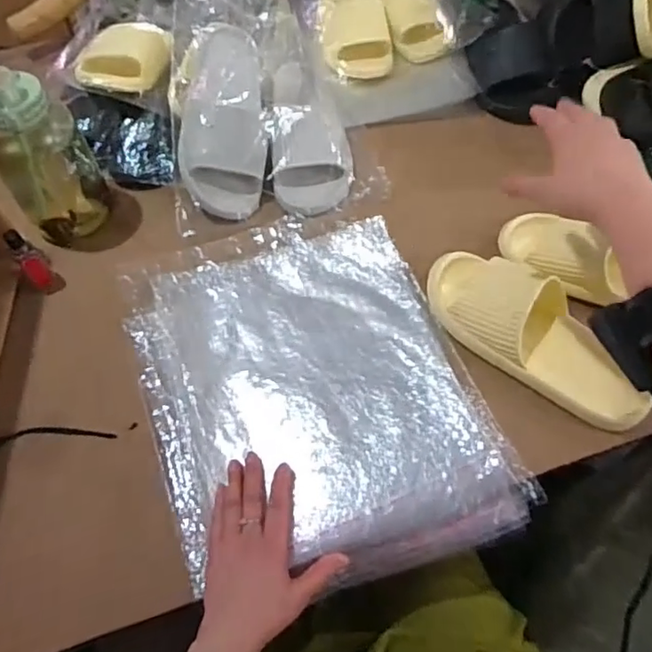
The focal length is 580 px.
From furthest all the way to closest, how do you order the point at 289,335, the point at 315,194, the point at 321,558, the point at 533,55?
the point at 533,55 > the point at 315,194 > the point at 289,335 > the point at 321,558

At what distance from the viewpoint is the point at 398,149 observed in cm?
82.9

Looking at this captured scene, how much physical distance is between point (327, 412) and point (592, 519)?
1.440 ft

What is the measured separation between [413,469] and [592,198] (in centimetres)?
30.5

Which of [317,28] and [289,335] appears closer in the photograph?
[289,335]

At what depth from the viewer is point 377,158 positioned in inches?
32.47

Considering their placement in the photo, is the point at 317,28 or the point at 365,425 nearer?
the point at 365,425

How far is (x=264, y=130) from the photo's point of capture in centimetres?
75.5

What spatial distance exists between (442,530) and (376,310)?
0.26 metres

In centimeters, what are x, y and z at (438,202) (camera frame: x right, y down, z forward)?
(15.3, -16.8, 79.3)

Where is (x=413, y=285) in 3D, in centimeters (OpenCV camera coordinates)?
(10.6, -4.9, 70.2)

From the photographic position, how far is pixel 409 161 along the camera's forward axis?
32.36 inches

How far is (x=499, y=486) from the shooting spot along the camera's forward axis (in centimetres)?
58.3

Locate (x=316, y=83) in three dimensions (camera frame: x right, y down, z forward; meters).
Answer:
(-0.014, -0.378, 0.903)

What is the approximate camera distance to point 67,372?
669 millimetres

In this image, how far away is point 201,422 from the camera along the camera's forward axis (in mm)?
626

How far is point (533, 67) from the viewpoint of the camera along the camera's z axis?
893 millimetres

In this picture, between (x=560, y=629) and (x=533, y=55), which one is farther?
(x=533, y=55)

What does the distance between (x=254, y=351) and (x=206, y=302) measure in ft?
0.29

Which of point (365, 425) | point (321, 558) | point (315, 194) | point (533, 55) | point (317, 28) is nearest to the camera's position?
point (321, 558)

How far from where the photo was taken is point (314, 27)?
983mm

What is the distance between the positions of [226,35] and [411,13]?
12.91 inches

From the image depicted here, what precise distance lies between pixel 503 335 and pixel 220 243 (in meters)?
0.36
